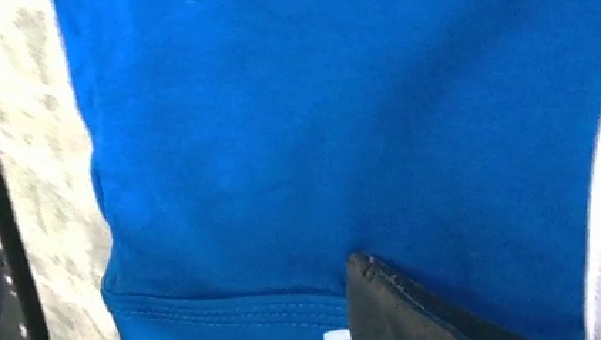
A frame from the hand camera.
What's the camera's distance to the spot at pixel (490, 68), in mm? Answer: 126 millimetres.
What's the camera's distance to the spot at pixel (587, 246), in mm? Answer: 131 millimetres.
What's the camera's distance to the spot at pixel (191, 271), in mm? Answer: 168 millimetres.
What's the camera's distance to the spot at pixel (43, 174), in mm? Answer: 184 millimetres.
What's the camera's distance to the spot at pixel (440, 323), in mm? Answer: 101 millimetres.
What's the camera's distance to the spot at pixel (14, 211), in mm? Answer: 195 millimetres.
